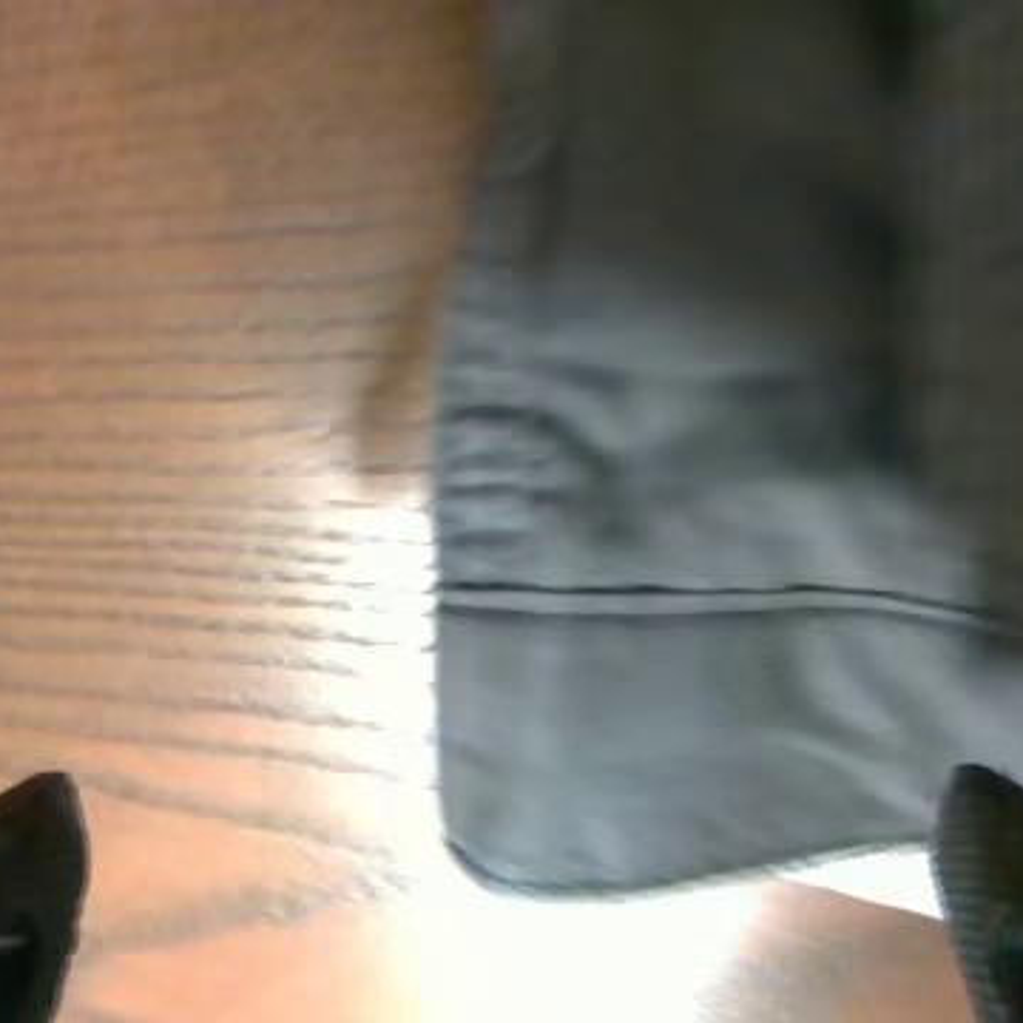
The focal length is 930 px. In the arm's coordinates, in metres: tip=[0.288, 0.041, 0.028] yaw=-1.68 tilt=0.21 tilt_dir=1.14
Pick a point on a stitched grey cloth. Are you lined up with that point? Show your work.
Stitched grey cloth: pixel (930, 427)
Where the gripper would land: (562, 649)
Error right in the picture ~ 0.044 m
Error up in the picture ~ 0.037 m
Picture right, in the arm's axes = (cos(yaw), sin(yaw)) = (cos(-1.68), sin(-1.68)) = (-0.109, -0.994)
Picture up, in the arm's axes = (-sin(yaw), cos(yaw)) = (0.994, -0.109)
Move = error right * picture right + error up * picture up = 0.044 * (-0.109, -0.994) + 0.037 * (0.994, -0.109) = (0.032, -0.048) m
Target = tip + move = (0.288, 0.041) + (0.032, -0.048) = (0.320, -0.007) m
Distance to move = sqrt(0.032**2 + (-0.048)**2) = 0.058 m
Lined up (within 0.02 m)? 0.058 >= 0.02, so no
